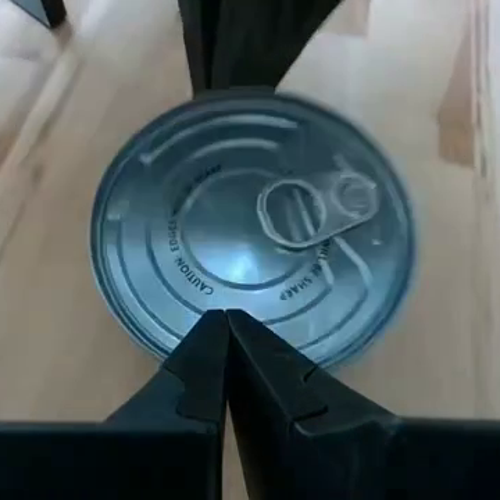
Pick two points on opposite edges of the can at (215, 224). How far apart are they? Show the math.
True span ≈ 8.5 cm
Edges: (92, 218), (414, 235)
Span in pixels = sqrt((414 - 92)^2 + (235 - 218)^2) = 322 px
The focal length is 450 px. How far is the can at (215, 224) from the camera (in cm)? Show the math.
Distance = focal length * true span / span in pixels = 450 * 8.5 / 322 = 11.9 cm
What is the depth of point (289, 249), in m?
0.117
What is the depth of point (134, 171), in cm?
12.6
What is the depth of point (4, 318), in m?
0.146
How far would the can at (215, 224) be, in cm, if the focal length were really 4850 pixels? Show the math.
Distance = focal length * true span / span in pixels = 4850 * 8.5 / 322 = 128.0 cm
